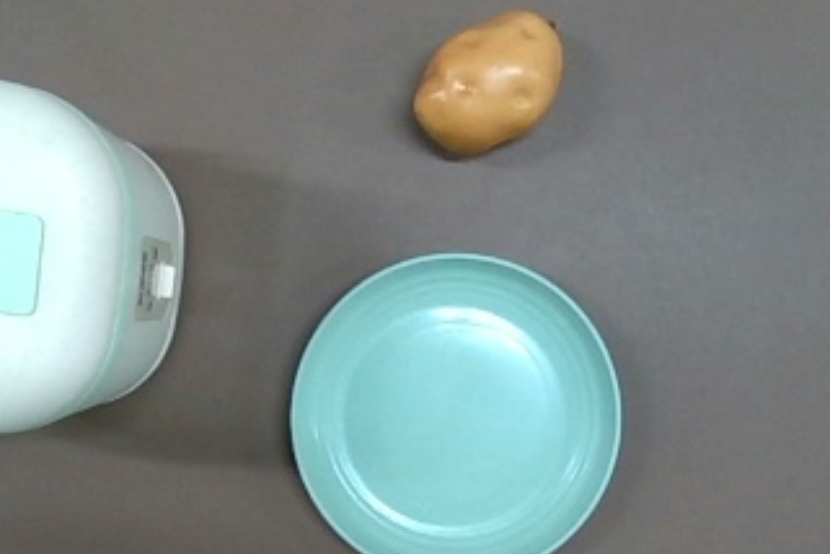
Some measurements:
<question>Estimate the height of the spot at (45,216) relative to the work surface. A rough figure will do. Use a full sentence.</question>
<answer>Measured up from the work surface, the spot at (45,216) is at 18 cm.</answer>
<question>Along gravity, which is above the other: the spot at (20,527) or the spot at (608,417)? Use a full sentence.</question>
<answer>The one that's higher is the spot at (608,417).</answer>
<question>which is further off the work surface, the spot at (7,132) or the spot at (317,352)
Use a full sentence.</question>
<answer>Of the spot at (7,132) and the spot at (317,352), the spot at (7,132) is higher.</answer>
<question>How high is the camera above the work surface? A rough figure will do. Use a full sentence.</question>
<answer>The lens's height over the work surface is 62 cm.</answer>
